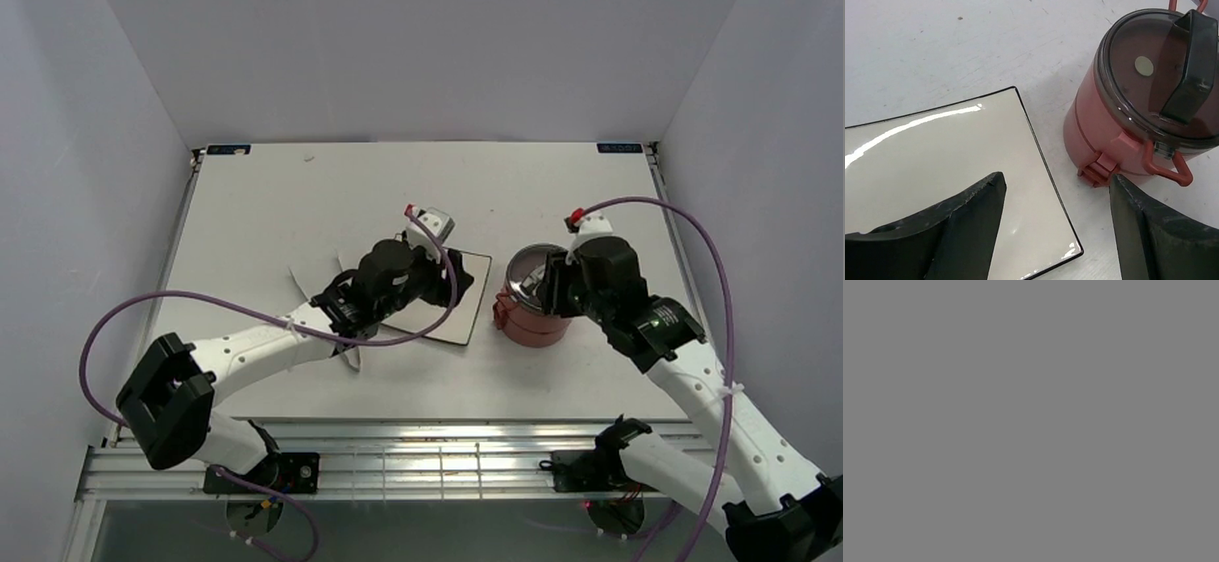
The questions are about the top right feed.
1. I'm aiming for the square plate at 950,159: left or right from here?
Left
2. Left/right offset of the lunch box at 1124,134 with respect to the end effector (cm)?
5.4 centimeters right
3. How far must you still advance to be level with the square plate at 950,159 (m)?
About 0.111 meters
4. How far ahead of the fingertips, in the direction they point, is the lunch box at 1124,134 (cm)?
About 7.3 centimeters
